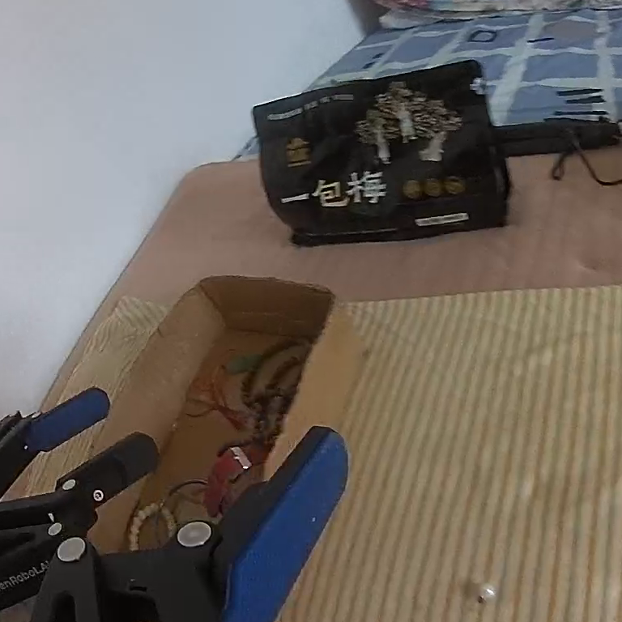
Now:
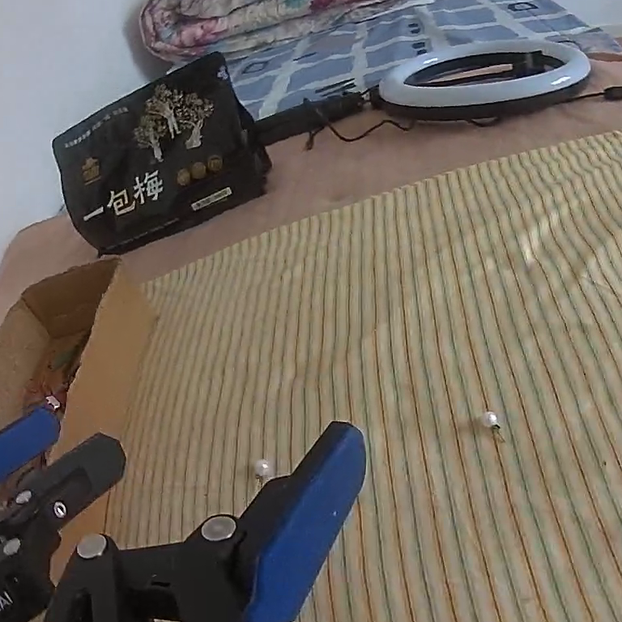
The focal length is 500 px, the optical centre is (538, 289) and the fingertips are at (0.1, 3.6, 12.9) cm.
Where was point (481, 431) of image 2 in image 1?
out of view
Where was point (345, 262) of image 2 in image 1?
[603, 366]
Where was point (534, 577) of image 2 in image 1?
out of view
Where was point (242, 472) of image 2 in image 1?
[460, 588]
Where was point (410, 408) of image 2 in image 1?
out of view
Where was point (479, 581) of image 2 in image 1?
out of view
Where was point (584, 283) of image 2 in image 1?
out of view
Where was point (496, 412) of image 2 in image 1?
out of view
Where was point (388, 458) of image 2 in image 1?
[619, 613]
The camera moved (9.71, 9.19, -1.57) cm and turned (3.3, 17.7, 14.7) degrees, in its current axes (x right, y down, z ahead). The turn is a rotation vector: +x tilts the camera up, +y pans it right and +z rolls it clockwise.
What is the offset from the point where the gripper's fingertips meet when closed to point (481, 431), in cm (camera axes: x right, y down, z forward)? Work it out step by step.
Same point in image 1: out of view, so can't triangulate
Estimated depth ≈ 25.0 cm
Right of the camera ≈ -2.9 cm
Down from the camera ≈ 7.3 cm
From the fingertips = (right, down, depth) − fingertips = (-2.9, 7.3, 25.0) − (0.1, 3.6, 12.9) = (-3.0, 3.7, 12.1) cm
Would the fingertips close on that exact spot? no
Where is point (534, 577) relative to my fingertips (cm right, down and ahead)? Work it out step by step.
Same point in image 1: out of view, so can't triangulate
Estimated depth ≈ 19.4 cm
Right of the camera ≈ -0.2 cm
Down from the camera ≈ 12.7 cm
From the fingertips = (right, down, depth) − fingertips = (-0.2, 12.7, 19.4) − (0.1, 3.6, 12.9) = (-0.3, 9.1, 6.5) cm
Would the fingertips close on that exact spot? no
